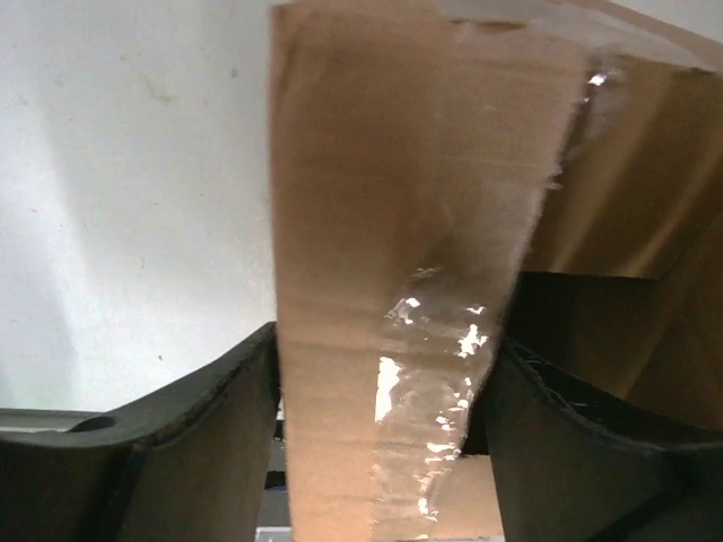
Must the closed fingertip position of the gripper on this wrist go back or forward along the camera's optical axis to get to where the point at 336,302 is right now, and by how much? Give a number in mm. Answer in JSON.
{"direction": "back", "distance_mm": 47}

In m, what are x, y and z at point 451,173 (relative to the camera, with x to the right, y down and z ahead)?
(0.016, -0.017, 0.084)

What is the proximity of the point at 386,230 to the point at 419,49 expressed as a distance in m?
0.032

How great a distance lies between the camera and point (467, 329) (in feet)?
0.348

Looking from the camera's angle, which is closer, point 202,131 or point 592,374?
point 592,374

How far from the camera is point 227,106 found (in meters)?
0.197

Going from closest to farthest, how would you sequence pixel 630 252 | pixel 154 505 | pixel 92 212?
1. pixel 154 505
2. pixel 630 252
3. pixel 92 212

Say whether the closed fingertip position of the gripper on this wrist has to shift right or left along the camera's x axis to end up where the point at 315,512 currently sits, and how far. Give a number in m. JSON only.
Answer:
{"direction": "left", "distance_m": 0.021}

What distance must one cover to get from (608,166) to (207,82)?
6.11 inches

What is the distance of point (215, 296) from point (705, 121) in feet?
0.733

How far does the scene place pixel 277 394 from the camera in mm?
125

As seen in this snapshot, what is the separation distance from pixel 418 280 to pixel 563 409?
0.119 feet

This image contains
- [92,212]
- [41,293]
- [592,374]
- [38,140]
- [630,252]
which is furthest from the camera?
[41,293]

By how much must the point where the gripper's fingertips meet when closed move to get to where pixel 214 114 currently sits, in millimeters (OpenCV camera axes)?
(-65, -81, 49)

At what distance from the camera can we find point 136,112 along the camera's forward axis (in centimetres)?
19.7

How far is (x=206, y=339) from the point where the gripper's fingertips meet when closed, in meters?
0.157

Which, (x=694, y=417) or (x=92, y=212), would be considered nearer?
(x=694, y=417)

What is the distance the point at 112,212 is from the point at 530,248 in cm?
19.1

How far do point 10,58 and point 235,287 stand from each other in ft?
0.419

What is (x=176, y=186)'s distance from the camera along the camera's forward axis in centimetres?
21.7

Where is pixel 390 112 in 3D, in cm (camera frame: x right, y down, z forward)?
(0.5, -2.5, 7.8)

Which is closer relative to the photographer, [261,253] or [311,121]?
[311,121]

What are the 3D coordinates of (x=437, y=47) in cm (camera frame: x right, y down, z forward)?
(1.2, -3.3, 7.2)

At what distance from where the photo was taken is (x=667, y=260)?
0.357 ft

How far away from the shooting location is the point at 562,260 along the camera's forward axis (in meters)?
0.109

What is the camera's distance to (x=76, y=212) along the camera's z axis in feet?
0.729

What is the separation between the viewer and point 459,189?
86 mm
